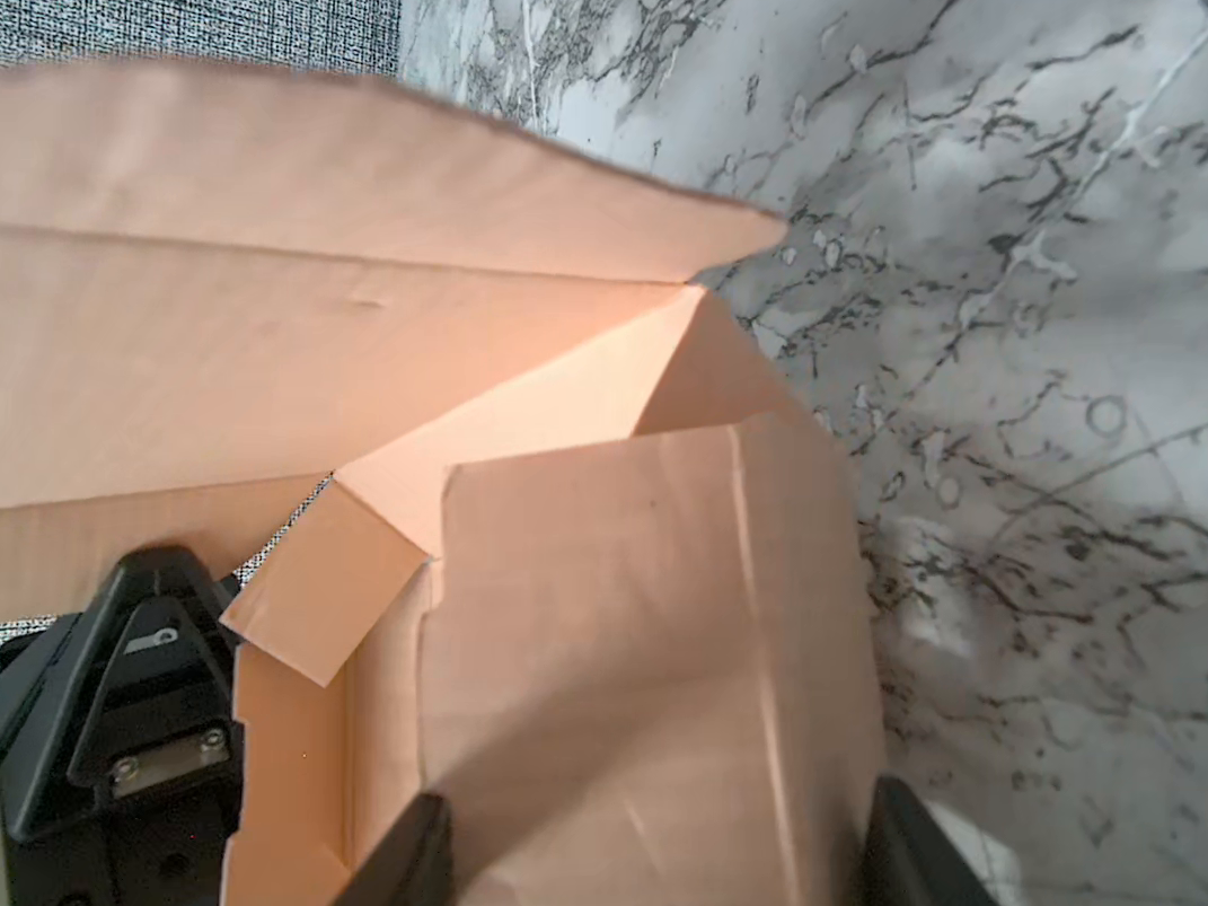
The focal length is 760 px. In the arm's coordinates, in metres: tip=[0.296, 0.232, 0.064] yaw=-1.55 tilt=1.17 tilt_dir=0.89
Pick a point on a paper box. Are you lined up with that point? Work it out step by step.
Paper box: at (129, 249)
Going straight down, the gripper lands at: (680, 829)
Offset right in the image: about 0.007 m, ignoring height (the point only appears left of the landing spot because of the viewpoint)
Offset up in the image: about 0.058 m
Image right, in the arm's axes = (cos(yaw), sin(yaw)) = (cos(-1.55), sin(-1.55)) = (0.021, -1.000)
Image up, in the arm's axes = (-sin(yaw), cos(yaw)) = (1.000, 0.021)
Move = offset right * image right + offset up * image up = 0.007 * (0.021, -1.000) + 0.058 * (1.000, 0.021) = (0.058, -0.006) m
Target = tip + move = (0.296, 0.232) + (0.058, -0.006) = (0.354, 0.226) m
Length of the move = sqrt(0.058^2 + (-0.006)^2) = 0.058 m
Lined up (within 0.02 m)? 0.058 >= 0.02, so no
